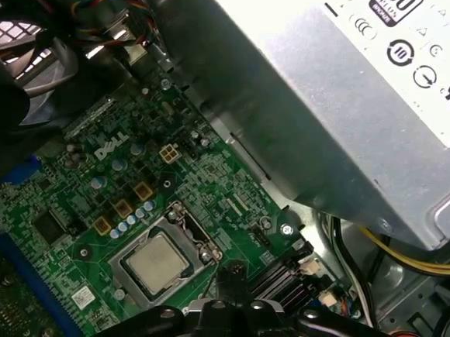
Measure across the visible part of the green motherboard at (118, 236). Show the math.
Actual span ≈ 15.9 cm
Edge pixels: (53, 292), (227, 146)
Apparent span = √((227 - 53)² + (292 - 146)²) = 227 px
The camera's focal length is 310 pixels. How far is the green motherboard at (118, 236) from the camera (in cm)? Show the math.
Depth = focal length · actual span / apparent span = 310 · 15.9 / 227 = 21.7 cm
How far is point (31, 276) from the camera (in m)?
0.207
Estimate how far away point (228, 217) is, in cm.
21.3
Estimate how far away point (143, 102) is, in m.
0.218
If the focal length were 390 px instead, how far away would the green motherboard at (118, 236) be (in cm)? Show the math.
Depth = focal length · actual span / apparent span = 390 · 15.9 / 227 = 27.3 cm
